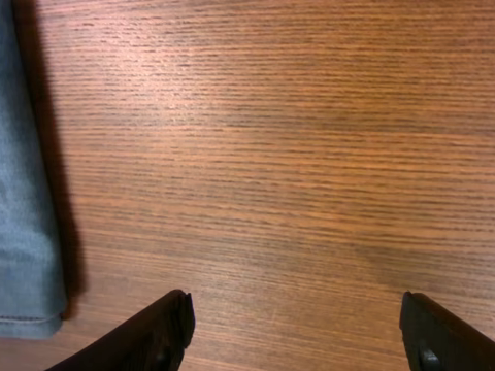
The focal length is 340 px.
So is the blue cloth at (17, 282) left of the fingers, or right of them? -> Left, I think.
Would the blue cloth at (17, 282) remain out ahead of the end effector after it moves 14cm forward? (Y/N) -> N
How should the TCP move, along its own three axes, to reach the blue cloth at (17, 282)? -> It's 16.9cm left, 6.5cm down and 8.4cm forward.
